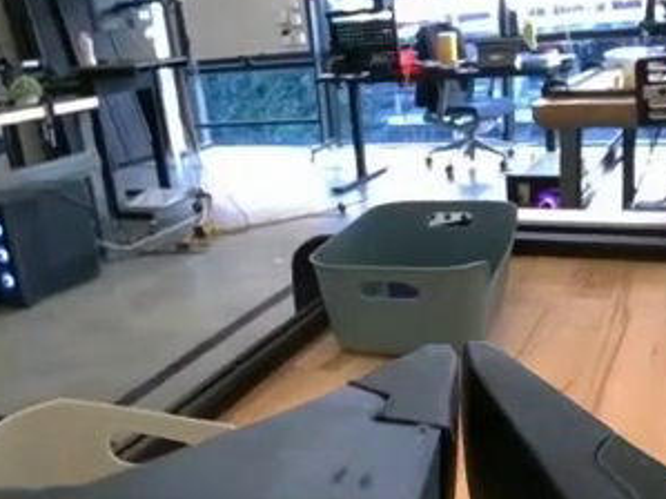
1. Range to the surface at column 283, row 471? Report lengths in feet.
0.2 feet
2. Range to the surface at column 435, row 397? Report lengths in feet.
0.3 feet
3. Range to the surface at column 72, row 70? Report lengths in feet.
13.1 feet
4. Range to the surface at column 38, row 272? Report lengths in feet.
11.0 feet
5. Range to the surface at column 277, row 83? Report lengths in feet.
16.4 feet
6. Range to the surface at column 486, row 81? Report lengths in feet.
14.5 feet
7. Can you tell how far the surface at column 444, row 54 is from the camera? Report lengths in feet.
14.1 feet
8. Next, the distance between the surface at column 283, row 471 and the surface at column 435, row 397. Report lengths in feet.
0.1 feet
